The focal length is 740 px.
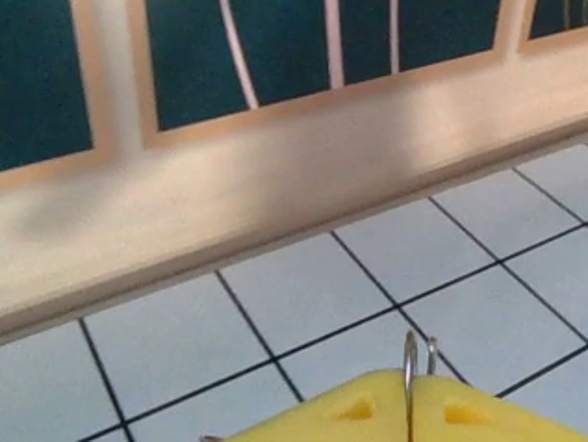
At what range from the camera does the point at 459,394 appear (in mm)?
85

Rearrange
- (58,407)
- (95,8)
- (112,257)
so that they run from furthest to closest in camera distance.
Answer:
1. (112,257)
2. (58,407)
3. (95,8)

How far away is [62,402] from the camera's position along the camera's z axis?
486mm

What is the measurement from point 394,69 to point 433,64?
41 mm

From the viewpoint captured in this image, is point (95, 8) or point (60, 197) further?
point (60, 197)

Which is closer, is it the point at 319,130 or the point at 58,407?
the point at 58,407

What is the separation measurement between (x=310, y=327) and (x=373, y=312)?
48 mm

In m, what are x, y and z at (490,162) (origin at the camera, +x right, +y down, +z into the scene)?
(0.193, -0.057, 0.702)

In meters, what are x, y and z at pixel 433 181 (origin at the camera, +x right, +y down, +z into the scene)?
(0.130, -0.037, 0.676)

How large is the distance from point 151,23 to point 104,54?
0.035 m

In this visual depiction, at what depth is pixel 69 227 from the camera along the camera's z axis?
1.736 ft

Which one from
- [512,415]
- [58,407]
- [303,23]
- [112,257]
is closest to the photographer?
[512,415]

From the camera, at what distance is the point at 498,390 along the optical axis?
0.483m

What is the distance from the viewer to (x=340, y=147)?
609 mm

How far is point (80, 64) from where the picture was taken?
0.465 m

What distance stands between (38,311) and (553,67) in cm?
50.0

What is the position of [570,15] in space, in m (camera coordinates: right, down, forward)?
(0.262, -0.194, 0.657)

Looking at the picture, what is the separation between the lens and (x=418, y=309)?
543 millimetres

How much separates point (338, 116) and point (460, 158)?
6.50 inches

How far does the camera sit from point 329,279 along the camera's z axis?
567 mm

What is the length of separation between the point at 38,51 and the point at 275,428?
417 mm

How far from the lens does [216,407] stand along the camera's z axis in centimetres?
48.0
